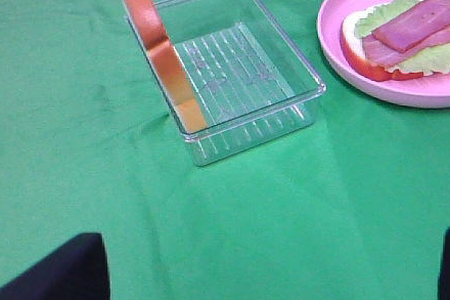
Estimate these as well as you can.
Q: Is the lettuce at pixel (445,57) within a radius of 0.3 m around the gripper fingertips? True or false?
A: false
